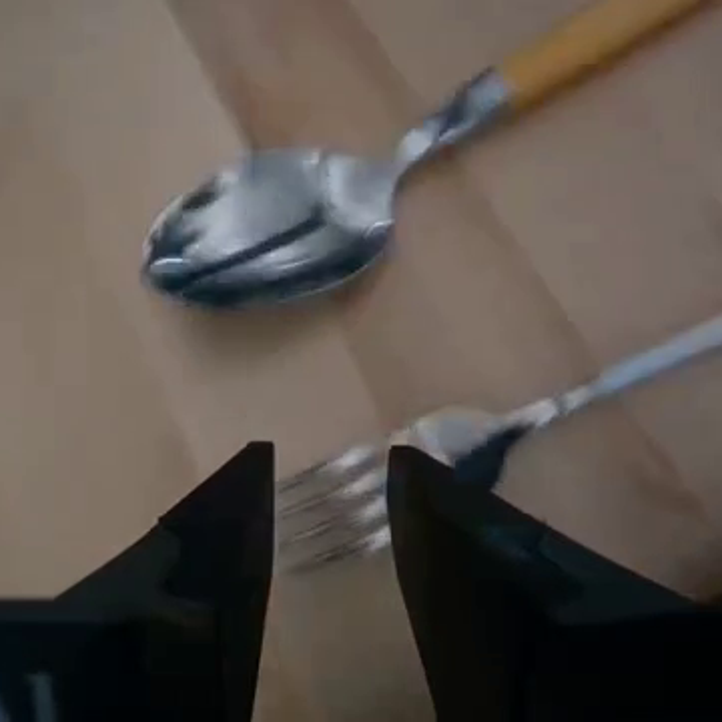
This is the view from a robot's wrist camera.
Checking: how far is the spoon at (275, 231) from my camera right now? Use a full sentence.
In camera coordinates, the spoon at (275, 231) has a depth of 14.2 cm.
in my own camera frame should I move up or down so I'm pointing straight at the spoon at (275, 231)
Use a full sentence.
As shown by the wrist cam, the gripper reaches the spoon at (275, 231) in aim by moving up.
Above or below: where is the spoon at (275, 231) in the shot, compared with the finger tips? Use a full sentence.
The spoon at (275, 231) appears above the finger tips in the shot.
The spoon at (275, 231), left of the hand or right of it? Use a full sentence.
For alignment with the spoon at (275, 231), the direction of travel is left.
